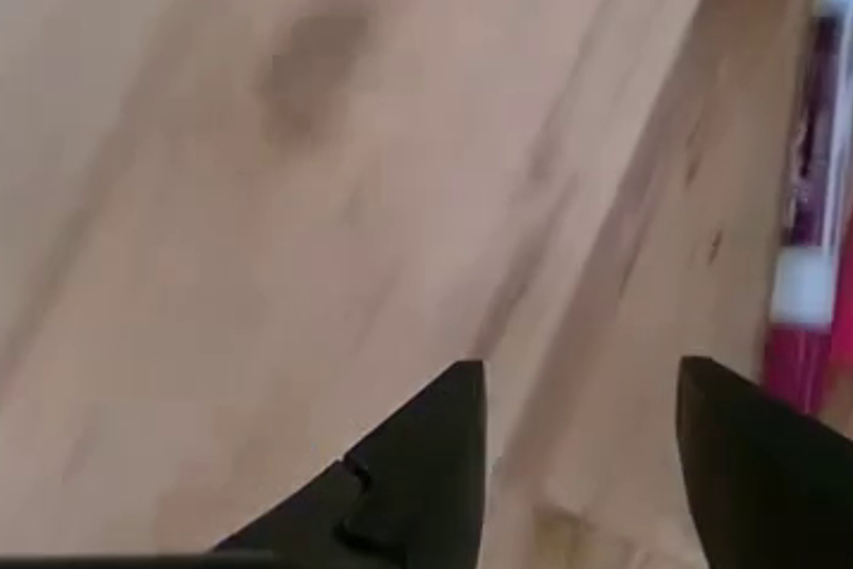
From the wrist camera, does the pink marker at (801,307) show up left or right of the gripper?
right

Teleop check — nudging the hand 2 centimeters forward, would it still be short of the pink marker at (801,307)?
yes

